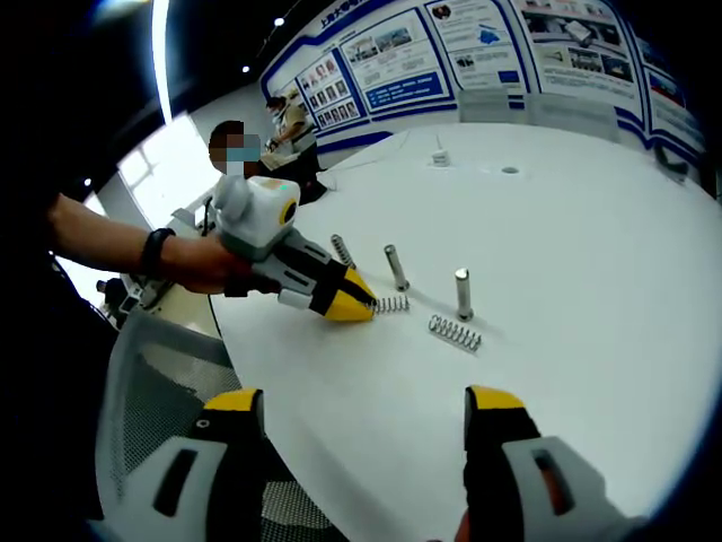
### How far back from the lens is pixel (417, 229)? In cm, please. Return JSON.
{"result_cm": 34.6}

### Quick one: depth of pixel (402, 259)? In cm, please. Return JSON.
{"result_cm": 31.1}

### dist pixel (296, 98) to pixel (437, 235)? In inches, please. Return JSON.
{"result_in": 161.1}

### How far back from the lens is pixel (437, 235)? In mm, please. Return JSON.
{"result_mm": 320}

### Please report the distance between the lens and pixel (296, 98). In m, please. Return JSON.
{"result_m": 2.935}

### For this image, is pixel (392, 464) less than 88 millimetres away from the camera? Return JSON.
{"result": false}

